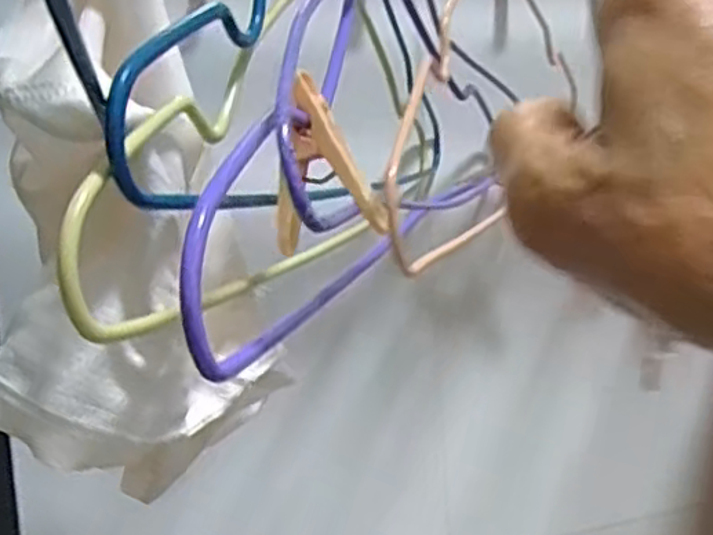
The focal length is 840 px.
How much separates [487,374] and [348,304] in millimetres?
125

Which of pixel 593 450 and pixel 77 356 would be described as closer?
pixel 77 356

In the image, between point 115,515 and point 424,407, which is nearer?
point 115,515

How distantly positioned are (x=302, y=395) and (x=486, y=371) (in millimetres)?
143

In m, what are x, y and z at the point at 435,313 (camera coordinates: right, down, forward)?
(0.055, 0.032, 0.582)

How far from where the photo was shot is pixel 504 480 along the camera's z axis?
0.605 m

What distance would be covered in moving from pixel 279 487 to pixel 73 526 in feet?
0.427

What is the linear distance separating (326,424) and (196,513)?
0.098m

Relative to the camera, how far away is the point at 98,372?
21.8 cm

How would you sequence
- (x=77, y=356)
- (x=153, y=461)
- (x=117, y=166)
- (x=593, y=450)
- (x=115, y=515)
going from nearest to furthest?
(x=117, y=166)
(x=77, y=356)
(x=153, y=461)
(x=115, y=515)
(x=593, y=450)

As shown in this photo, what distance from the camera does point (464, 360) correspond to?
0.594m

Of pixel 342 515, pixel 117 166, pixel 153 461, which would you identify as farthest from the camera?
pixel 342 515

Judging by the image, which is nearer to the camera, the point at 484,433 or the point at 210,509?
the point at 210,509

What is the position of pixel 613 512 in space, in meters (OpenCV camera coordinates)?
(0.190, 0.182, 0.622)

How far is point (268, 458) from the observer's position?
21.06 inches

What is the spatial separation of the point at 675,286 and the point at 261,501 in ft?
1.431

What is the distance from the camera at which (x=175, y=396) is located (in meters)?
0.233

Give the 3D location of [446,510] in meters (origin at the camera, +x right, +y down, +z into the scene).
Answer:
(0.063, 0.170, 0.586)

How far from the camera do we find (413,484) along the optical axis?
1.894ft

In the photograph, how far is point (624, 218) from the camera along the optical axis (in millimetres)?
151

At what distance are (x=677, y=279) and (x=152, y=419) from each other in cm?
14.5

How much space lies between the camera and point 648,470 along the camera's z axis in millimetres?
628

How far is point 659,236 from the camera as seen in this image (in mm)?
145
